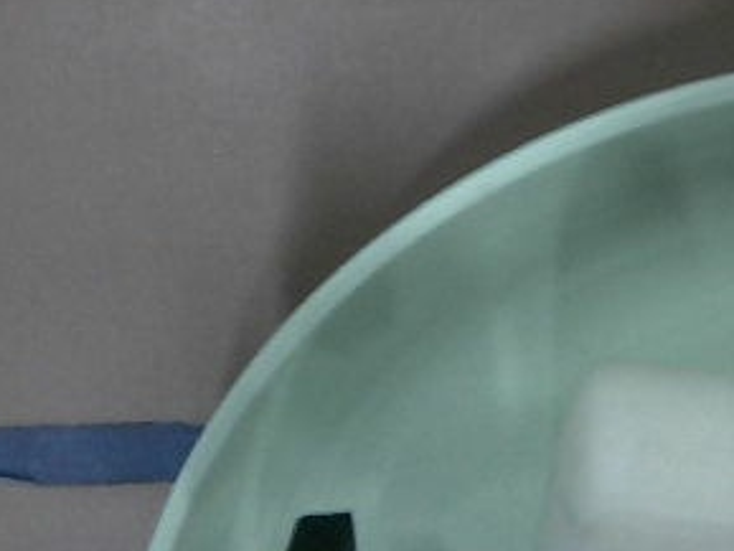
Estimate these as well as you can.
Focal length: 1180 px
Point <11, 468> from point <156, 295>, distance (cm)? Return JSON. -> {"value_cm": 3.8}
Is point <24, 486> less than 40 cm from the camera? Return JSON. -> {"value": true}
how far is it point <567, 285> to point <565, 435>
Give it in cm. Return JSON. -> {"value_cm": 2.2}
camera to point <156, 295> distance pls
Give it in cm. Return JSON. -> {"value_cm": 18.2}
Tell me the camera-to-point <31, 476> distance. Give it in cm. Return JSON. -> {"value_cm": 19.6}
